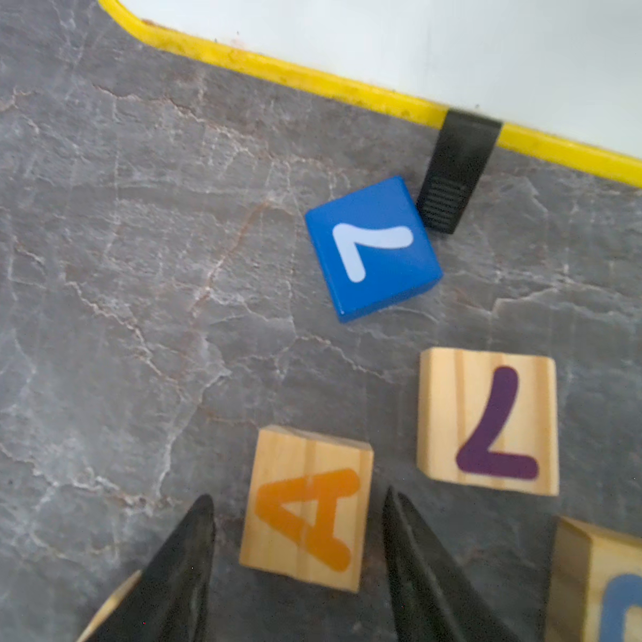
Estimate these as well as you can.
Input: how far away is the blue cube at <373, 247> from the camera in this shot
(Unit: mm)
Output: About 96 millimetres
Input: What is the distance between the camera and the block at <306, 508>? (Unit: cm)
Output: About 8.6 centimetres
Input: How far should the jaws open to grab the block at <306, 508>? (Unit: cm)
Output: About 2.9 centimetres
